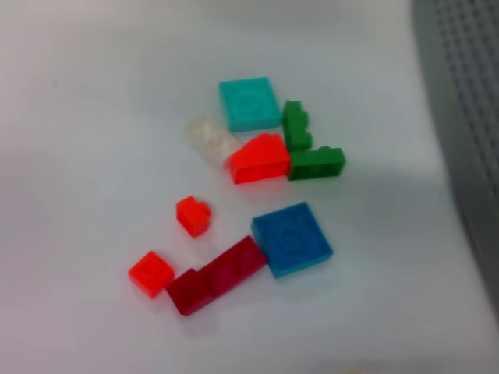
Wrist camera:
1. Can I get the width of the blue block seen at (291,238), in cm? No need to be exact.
It measures about 3 cm.
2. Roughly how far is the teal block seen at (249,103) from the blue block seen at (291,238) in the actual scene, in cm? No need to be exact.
Just about 9 cm.
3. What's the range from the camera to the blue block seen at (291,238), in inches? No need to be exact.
Depth: 9 in.
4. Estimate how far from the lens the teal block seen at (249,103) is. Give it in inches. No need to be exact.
Approximately 11 in.
